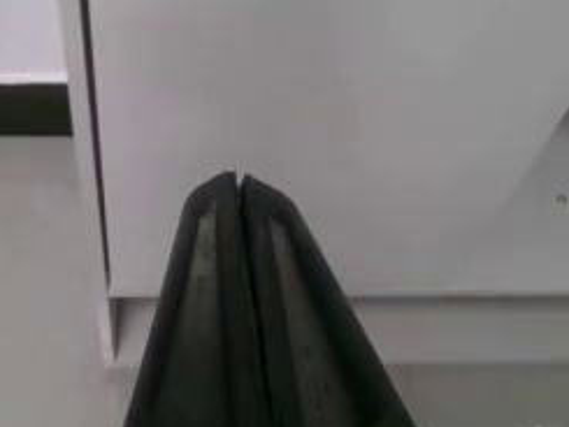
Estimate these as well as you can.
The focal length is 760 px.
So is the spot at pixel (442, 423) further from the camera than 900 mm, would you say? Answer: no
Give me the range from the camera to the spot at pixel (40, 353). [millimeters] Leave out the unit. Answer: 540
Along the viewing direction, how far away is the spot at pixel (421, 391) in millimeters? Leave out the unit. Answer: 581
